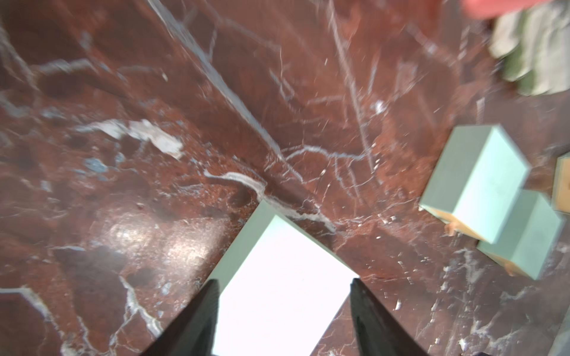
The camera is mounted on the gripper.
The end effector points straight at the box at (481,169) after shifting 20 centimetres right and 1 centimetre up.
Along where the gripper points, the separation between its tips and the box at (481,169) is 12 centimetres.
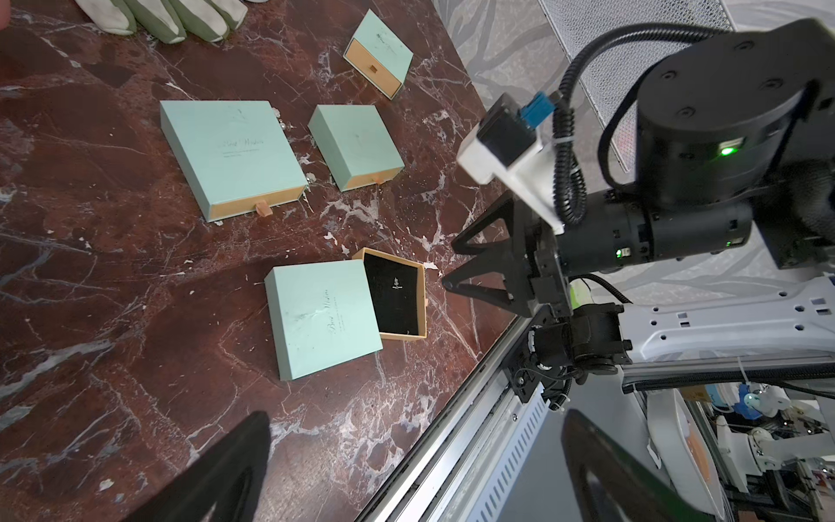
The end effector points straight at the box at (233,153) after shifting 17 centimetres left and 5 centimetres up.
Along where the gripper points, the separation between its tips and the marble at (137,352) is 10 centimetres.
